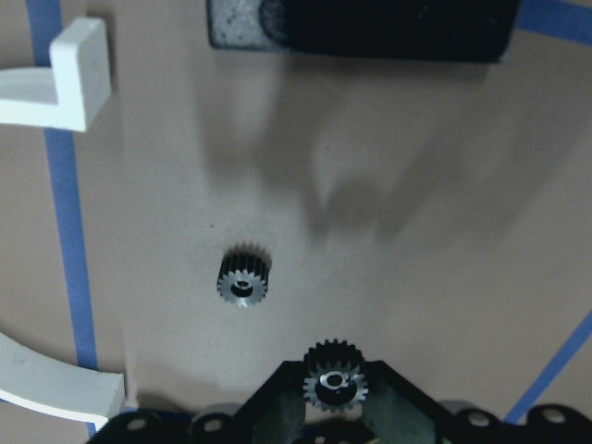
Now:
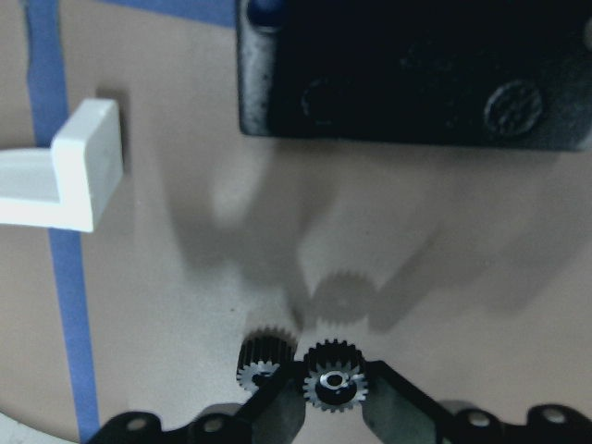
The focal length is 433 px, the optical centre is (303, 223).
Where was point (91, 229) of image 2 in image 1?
[83, 129]
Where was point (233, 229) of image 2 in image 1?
[209, 146]
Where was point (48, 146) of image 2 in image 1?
[47, 63]
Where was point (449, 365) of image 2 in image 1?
[407, 281]
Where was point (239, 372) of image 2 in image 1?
[219, 282]
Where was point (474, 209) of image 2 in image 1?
[418, 124]
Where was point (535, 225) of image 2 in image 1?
[472, 140]
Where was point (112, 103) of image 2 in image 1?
[100, 21]
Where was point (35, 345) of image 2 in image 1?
[36, 264]
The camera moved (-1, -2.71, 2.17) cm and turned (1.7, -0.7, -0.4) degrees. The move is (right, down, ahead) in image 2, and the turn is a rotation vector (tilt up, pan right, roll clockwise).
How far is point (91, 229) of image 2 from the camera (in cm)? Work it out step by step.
In image 1: (83, 129)
Lens distortion: small
Corrected for the turn = (83, 129) rotated by (-1.7, 0.7, 0.4) degrees = (92, 141)
Shift in y = 141 - 229 = -88 px
Pixels from centre = 141 - 223 = -82 px
Depth = (focal length · move down - pixels from centre · move ahead) / shift = (433 · (-2.71) - (-82) · 2.17) / (-88) = (-1173.43 - (-177.94)) / (-88) = -995.49 / (-88) = 11.3 cm
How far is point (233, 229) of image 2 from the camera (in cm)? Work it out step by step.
In image 1: (209, 146)
Lens distortion: small
Corrected for the turn = (209, 146) rotated by (-1.7, 0.7, 0.4) degrees = (215, 159)
Shift in y = 159 - 229 = -70 px
Pixels from centre = 159 - 223 = -64 px
Depth = (focal length · move down - pixels from centre · move ahead) / shift = (433 · (-2.71) - (-64) · 2.17) / (-70) = (-1173.43 - (-138.88)) / (-70) = -1034.55 / (-70) = 14.8 cm
